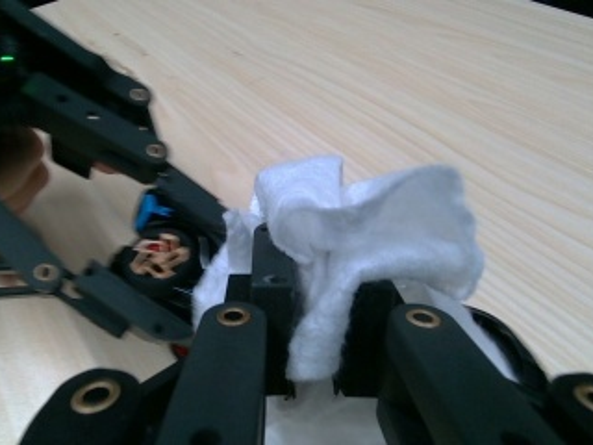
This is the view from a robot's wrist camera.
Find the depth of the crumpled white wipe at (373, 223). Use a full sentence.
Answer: The crumpled white wipe at (373, 223) appears at a camera distance of 8.6 centimeters.
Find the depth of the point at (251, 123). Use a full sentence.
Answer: The point at (251, 123) appears at a camera distance of 26.7 centimeters.
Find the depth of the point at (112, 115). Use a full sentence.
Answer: The point at (112, 115) appears at a camera distance of 13.2 centimeters.
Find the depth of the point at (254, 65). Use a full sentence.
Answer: The point at (254, 65) appears at a camera distance of 31.3 centimeters.
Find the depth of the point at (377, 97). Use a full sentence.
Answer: The point at (377, 97) appears at a camera distance of 28.6 centimeters.
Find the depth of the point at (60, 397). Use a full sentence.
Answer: The point at (60, 397) appears at a camera distance of 5.2 centimeters.
